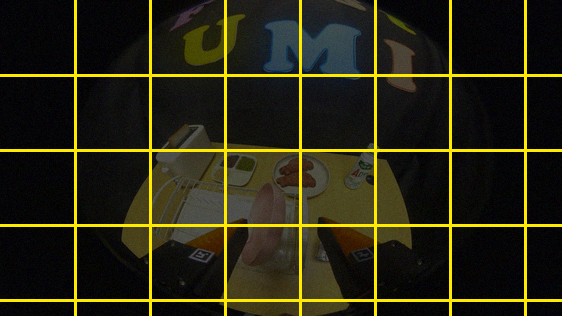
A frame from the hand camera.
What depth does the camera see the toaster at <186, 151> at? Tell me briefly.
About 40.1 centimetres from the camera.
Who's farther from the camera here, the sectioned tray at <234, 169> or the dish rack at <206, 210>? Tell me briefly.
I think the sectioned tray.
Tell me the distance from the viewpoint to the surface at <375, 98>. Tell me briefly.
I'd say 42.5 centimetres.
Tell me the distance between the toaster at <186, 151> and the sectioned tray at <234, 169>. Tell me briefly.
About 19.8 centimetres, straight-line.
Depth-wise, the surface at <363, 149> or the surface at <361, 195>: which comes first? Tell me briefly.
That would be the surface at <361, 195>.
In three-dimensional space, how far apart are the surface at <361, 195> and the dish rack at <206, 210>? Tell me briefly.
53.3 centimetres or so.
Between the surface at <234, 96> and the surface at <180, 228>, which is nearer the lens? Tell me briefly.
The surface at <180, 228> is nearer.
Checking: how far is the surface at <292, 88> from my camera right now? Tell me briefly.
I'd say 46.4 centimetres.
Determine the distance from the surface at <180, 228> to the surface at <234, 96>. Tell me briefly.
Estimated: 59.9 centimetres.
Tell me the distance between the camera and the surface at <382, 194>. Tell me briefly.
Its depth is about 45.2 centimetres.
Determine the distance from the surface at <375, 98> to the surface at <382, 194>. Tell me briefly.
Roughly 42.6 centimetres in a straight line.
